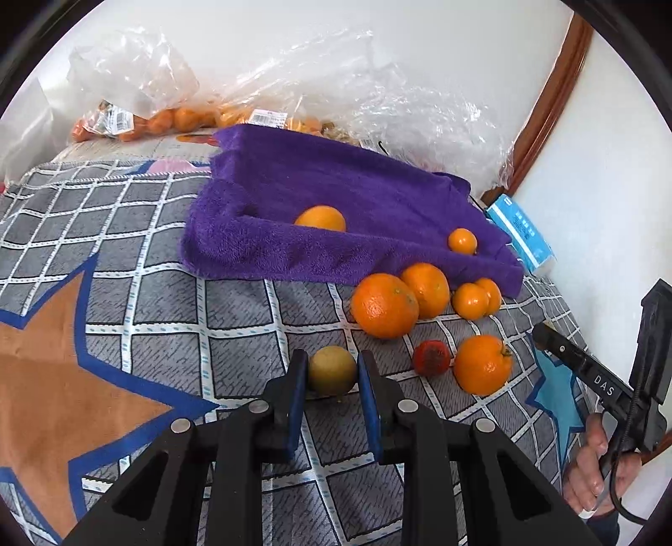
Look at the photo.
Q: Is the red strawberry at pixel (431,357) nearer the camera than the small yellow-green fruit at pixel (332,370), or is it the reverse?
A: The small yellow-green fruit.
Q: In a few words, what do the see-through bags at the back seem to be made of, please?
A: Clear thin plastic
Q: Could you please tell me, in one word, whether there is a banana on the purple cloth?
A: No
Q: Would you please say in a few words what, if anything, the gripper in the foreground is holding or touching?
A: A small yellow-green round fruit
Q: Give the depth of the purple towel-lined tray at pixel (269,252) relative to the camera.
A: 14.0 centimetres.
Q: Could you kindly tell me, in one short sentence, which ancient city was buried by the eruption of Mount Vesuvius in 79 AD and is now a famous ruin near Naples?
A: The city was Pompeii.
